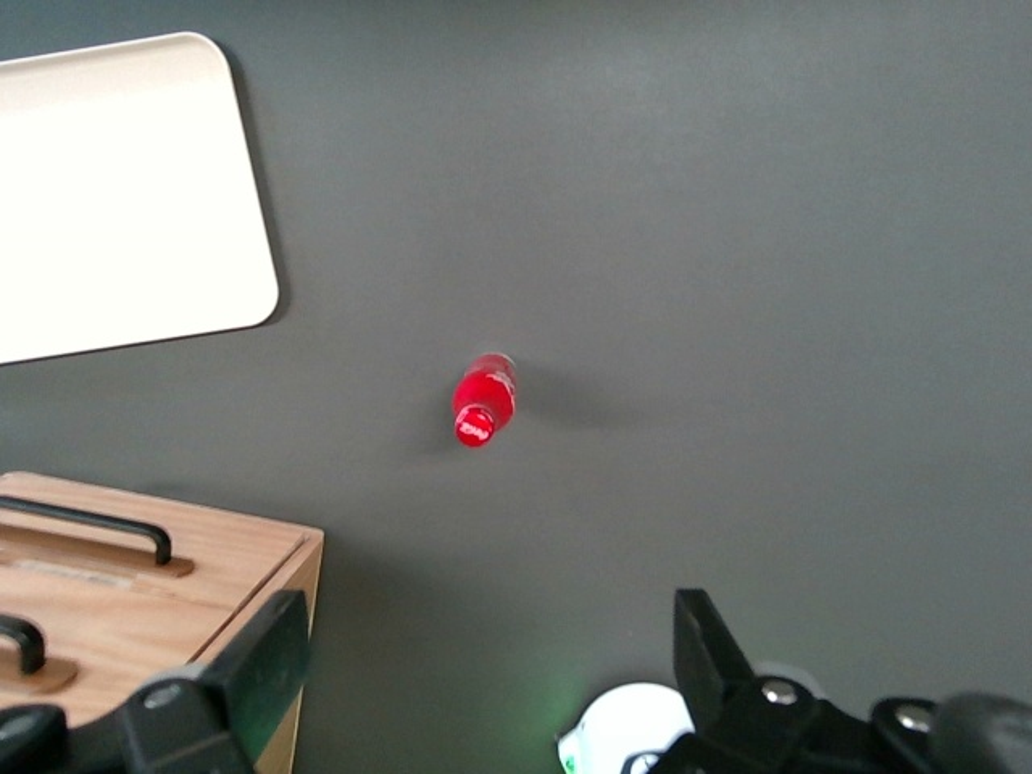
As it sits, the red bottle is 6.4 inches tall.
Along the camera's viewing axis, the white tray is 23.3 inches out.
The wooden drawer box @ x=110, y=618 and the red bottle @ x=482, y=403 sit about 12.3 inches from each other.
